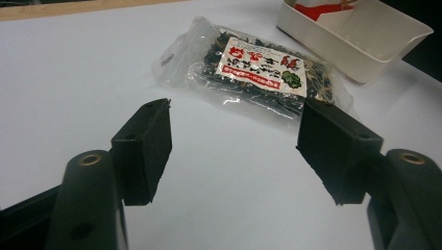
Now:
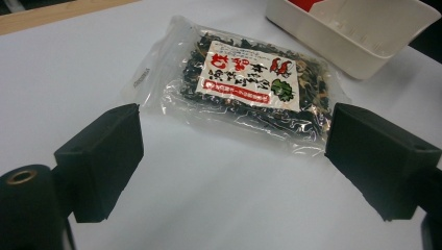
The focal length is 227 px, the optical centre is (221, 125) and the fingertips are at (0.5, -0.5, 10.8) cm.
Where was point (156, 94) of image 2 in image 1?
[181, 72]
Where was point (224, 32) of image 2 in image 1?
[241, 33]
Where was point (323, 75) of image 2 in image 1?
[328, 74]
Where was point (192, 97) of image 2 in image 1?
[212, 77]
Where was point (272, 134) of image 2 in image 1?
[281, 114]
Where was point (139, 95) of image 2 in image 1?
[165, 72]
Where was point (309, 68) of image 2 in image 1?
[315, 66]
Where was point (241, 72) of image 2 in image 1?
[255, 62]
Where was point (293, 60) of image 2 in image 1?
[301, 59]
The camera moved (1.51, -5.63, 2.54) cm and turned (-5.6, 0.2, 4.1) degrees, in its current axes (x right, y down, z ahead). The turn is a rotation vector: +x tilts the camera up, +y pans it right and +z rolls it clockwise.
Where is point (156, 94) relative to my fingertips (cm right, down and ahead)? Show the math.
Same point in image 1: (181, 72)
Lens distortion: small
Corrected for the turn = (181, 72) rotated by (5.6, -0.2, -4.1) degrees = (174, 51)
Disparity in y = 51 − 94 = -43 px
Pixels from centre = 51 − 125 = -74 px
Depth = (focal length × move down − pixels from centre × move ahead) ÷ disparity = (227 × (-5.63) − (-74) × 2.54) ÷ (-43) = (-1278.01 − (-187.96)) ÷ (-43) = -1090.05 ÷ (-43) = 25.3 cm
Right of the camera = (x − centre x) × depth ÷ focal length = (156 − 221) × 25.3 ÷ 227 = -7.2 cm
Down from the camera = (y − centre y) × depth ÷ focal length = (94 − 125) × 25.3 ÷ 227 = -3.5 cm
From the fingertips = (right, down, depth) − fingertips = (-7.2, -3.5, 25.3) − (0.5, -0.5, 10.8) = (-7.7, -3.0, 14.5) cm
Between the fingers? no
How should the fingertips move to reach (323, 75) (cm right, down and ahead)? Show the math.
Same point in image 1: (328, 74)
Lens distortion: small
Corrected for the turn = (328, 74) rotated by (5.6, -0.2, -4.1) degrees = (325, 42)
Disparity in y = 42 − 75 = -33 px
Pixels from centre = 42 − 125 = -83 px
Depth = (focal length × move down − pixels from centre × move ahead) ÷ disparity = (227 × (-5.63) − (-83) × 2.54) ÷ (-33) = (-1278.01 − (-210.82)) ÷ (-33) = -1067.19 ÷ (-33) = 32.3 cm
Right of the camera ≈ 14.7 cm
Down from the camera ≈ -7.2 cm
From the fingertips = (right, down, depth) − fingertips = (14.7, -7.2, 32.3) − (0.5, -0.5, 10.8) = (14.2, -6.7, 21.5) cm
Between the fingers? no
